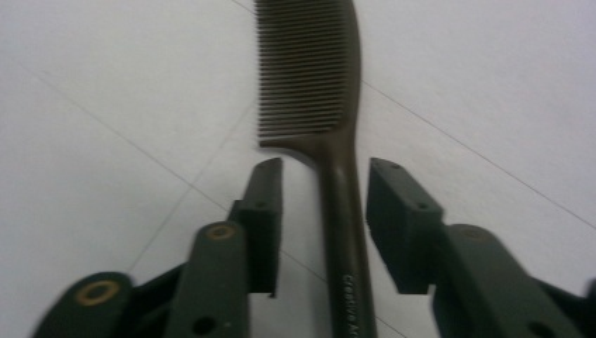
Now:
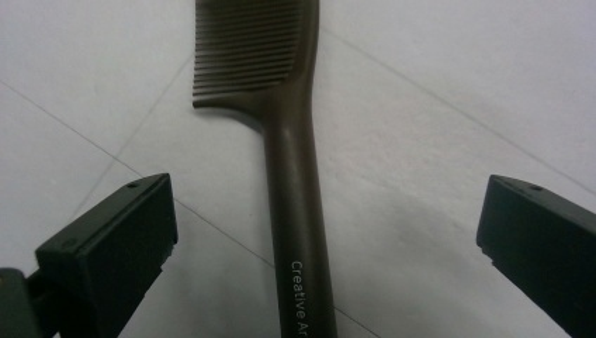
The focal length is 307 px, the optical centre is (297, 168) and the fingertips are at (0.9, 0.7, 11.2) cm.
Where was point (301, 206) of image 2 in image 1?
[350, 231]
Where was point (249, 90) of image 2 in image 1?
[305, 134]
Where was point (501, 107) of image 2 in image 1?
[509, 150]
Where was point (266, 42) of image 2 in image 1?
[319, 94]
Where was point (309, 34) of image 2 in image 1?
[354, 89]
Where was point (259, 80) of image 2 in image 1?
[313, 126]
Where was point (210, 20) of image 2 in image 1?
[272, 73]
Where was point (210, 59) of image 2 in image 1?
[271, 107]
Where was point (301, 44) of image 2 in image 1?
[348, 97]
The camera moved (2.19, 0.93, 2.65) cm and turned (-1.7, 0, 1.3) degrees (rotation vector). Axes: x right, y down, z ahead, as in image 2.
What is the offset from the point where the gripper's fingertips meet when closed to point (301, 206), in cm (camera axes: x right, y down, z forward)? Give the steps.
Match in image 1: (350, 231)
Lens distortion: small
With the camera's turn undone = (350, 231) rotated by (1.7, 0, -1.3) degrees = (351, 220)
Shift in x = 351 - 301 = 50 px
Pixels from centre = 351 - 297 = 54 px
Depth = (focal length * move right - pixels from centre * move ahead) / shift = (307 * 2.19 - 54 * 2.65) / 50 = (672.33 - 143.1) / 50 = 529.23 / 50 = 10.6 cm
Right of the camera = (x - centre x) * depth / focal length = (301 - 297) * 10.6 / 307 = 0.1 cm
Down from the camera = (y - centre y) * depth / focal length = (206 - 168) * 10.6 / 307 = 1.3 cm
Offset = (right, down, depth) - fingertips = (0.1, 1.3, 10.6) - (0.9, 0.7, 11.2) = (-0.8, 0.6, -0.6) cm
Is that point where the fingertips would close? yes
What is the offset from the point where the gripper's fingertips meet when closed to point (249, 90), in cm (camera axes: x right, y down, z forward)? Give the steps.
Match in image 1: (305, 134)
Lens distortion: small
With the camera's turn undone = (305, 134) rotated by (1.7, 0, -1.3) degrees = (304, 125)
Shift in x = 304 - 249 = 55 px
Pixels from centre = 304 - 297 = 7 px
Depth = (focal length * move right - pixels from centre * move ahead) / shift = (307 * 2.19 - 7 * 2.65) / 55 = (672.33 - 18.55) / 55 = 653.78 / 55 = 11.9 cm
Right of the camera = (x - centre x) * depth / focal length = (249 - 297) * 11.9 / 307 = -1.9 cm
Down from the camera = (y - centre y) * depth / focal length = (90 - 168) * 11.9 / 307 = -3.0 cm
Offset = (right, down, depth) - fingertips = (-1.9, -3.0, 11.9) - (0.9, 0.7, 11.2) = (-2.8, -3.7, 0.7) cm
Is that point where the fingertips would close? no
